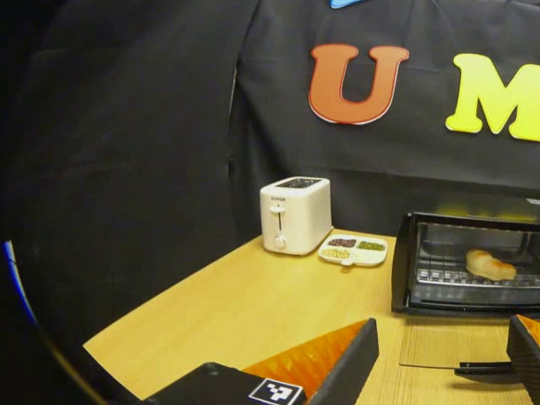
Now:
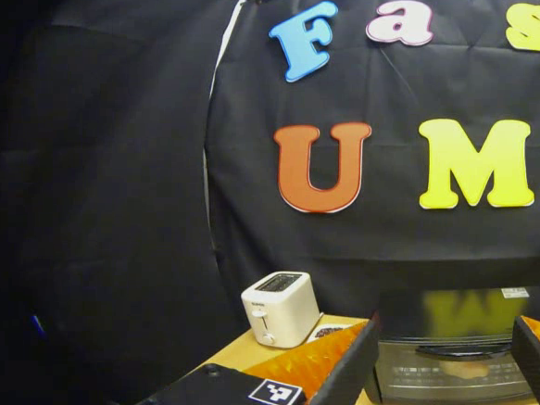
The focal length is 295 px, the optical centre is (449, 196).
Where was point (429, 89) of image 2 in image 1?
[467, 28]
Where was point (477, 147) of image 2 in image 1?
[505, 83]
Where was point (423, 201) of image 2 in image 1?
[449, 123]
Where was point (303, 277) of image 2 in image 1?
[322, 182]
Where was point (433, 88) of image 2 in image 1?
[470, 28]
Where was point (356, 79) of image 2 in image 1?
[399, 11]
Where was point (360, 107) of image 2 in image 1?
[400, 34]
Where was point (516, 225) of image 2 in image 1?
[531, 159]
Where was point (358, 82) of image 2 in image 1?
[402, 13]
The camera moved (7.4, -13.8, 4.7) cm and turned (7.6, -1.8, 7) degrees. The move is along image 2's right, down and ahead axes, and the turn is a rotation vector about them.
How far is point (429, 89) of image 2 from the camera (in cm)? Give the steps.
Same point in image 1: (467, 28)
Lens distortion: too large to triangulate
Estimated depth ~ 80.4 cm
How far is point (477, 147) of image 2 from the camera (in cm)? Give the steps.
Same point in image 1: (505, 83)
Lens distortion: too large to triangulate
Estimated depth ~ 81.6 cm
